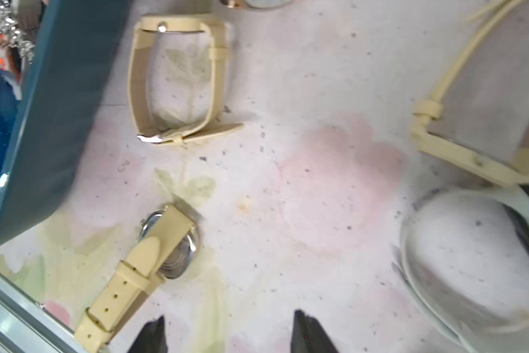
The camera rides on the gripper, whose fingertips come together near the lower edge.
Counting only the direction the gripper points, the cream watch at (161, 247) is ahead of the jaw tips by 8.3 cm.
Lining my fingers up with the cream watch at (161, 247) takes a sideways move of 3.5 cm to the left.
